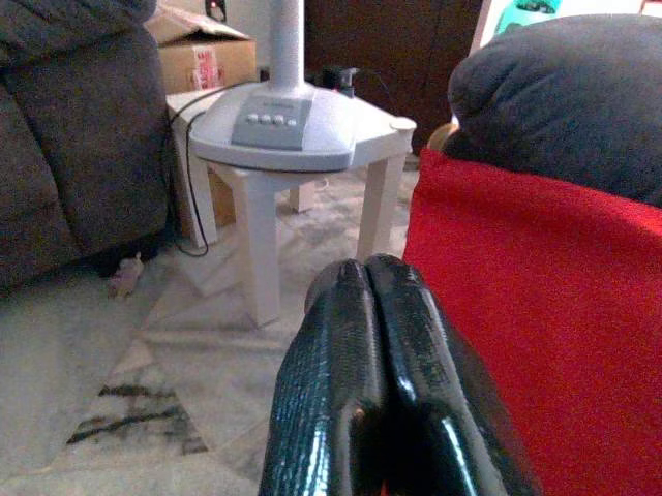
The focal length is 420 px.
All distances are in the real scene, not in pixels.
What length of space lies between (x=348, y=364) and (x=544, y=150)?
318mm

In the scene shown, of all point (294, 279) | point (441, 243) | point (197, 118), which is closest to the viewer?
point (441, 243)

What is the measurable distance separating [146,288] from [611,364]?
33.04 inches

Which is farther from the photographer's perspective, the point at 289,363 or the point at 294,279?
the point at 294,279

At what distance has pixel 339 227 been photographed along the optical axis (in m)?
1.074

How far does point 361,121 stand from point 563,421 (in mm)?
593

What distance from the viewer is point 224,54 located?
0.864 metres

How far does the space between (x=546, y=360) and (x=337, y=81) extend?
65.6 cm

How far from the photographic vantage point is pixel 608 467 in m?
0.250

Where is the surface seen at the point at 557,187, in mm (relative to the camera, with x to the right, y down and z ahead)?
(160, -43, 299)

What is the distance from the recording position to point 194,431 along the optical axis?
67.1cm

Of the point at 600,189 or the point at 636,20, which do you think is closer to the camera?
the point at 600,189

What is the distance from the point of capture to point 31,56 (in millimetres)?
571

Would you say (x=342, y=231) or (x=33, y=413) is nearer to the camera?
(x=33, y=413)

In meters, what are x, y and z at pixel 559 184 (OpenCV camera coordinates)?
(0.162, -0.046, 0.300)

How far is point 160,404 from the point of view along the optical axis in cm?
69.8

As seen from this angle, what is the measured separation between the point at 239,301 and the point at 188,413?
247 millimetres

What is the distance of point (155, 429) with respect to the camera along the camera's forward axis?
26.27 inches

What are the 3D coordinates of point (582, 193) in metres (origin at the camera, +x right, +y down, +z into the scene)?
(0.173, -0.038, 0.290)

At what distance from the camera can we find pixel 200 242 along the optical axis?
0.950 metres

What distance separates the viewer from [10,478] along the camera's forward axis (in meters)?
0.597

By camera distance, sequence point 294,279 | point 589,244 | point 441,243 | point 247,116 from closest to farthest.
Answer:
point 589,244 → point 441,243 → point 247,116 → point 294,279

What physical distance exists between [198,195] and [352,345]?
2.858 ft
